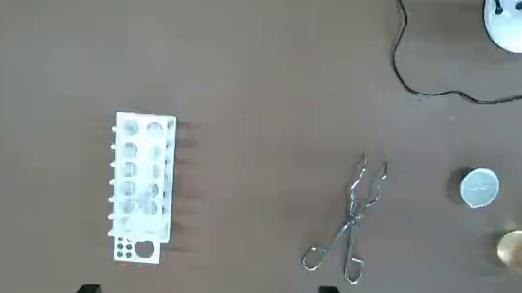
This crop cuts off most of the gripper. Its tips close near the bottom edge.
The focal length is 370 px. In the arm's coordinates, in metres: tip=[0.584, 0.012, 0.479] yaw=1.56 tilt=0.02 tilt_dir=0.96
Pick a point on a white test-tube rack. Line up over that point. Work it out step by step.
White test-tube rack: pixel (143, 187)
Spot straight below the gripper: (227, 162)
Error right in the image ≈ -0.121 m
Error up in the image ≈ -0.025 m
Image right, in the arm's axes = (cos(yaw), sin(yaw)) = (cos(1.56), sin(1.56)) = (0.011, 1.000)
Image up, in the arm's axes = (-sin(yaw), cos(yaw)) = (-1.000, 0.011)
Move = error right · image right + error up · image up = -0.121 · (0.011, 1.000) + (-0.025) · (-1.000, 0.011) = (0.024, -0.121) m
Target = tip + move = (0.584, 0.012) + (0.024, -0.121) = (0.608, -0.109) m
Length of the move = √(0.024² + (-0.121)²) = 0.123 m
Lined up already (within 0.02 m)? 0.123 ≥ 0.02, so no
